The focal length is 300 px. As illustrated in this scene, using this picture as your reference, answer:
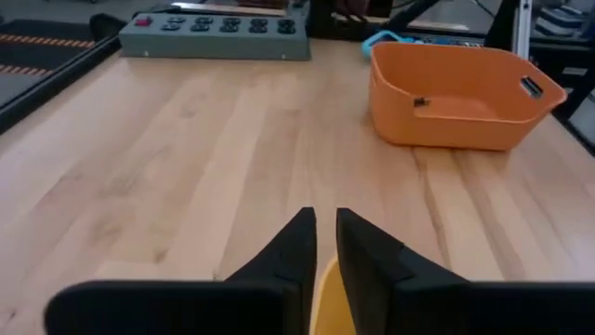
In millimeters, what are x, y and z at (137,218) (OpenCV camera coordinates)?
(-149, 44, 274)

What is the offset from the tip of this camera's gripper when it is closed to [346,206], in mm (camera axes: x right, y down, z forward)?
(36, 16, 189)

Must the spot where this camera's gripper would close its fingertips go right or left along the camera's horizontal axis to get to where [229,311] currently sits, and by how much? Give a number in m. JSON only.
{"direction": "left", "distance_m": 0.018}

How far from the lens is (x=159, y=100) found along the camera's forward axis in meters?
0.42

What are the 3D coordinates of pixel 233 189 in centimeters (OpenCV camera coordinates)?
(-6.7, 1.9, 30.7)

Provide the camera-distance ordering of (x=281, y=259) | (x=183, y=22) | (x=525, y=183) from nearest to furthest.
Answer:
(x=281, y=259) < (x=525, y=183) < (x=183, y=22)

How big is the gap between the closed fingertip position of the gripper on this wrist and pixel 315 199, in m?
0.19

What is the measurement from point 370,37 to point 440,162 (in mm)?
379

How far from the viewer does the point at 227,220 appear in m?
0.28

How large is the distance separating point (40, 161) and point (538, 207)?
0.53 metres

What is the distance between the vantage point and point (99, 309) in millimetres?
35

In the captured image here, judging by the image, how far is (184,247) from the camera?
25.5 centimetres

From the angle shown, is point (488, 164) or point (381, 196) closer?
point (381, 196)

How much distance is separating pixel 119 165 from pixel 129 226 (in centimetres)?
9.2

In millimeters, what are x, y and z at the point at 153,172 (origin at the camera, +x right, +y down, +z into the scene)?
(-155, 2, 319)

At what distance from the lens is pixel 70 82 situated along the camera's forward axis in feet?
1.45

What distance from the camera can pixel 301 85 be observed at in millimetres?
475

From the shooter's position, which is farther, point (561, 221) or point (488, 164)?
point (488, 164)

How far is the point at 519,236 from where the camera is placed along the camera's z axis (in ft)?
0.92

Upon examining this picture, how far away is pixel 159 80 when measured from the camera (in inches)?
18.34

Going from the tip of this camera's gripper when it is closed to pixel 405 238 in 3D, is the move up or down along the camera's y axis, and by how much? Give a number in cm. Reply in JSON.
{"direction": "down", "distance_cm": 4.3}

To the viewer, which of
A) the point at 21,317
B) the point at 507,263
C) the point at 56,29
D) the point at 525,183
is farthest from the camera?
the point at 56,29

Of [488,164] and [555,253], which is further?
[488,164]

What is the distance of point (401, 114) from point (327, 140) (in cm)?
9.1

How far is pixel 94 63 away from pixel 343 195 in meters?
0.47

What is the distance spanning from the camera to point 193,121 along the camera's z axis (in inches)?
15.39

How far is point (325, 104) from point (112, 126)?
0.924ft
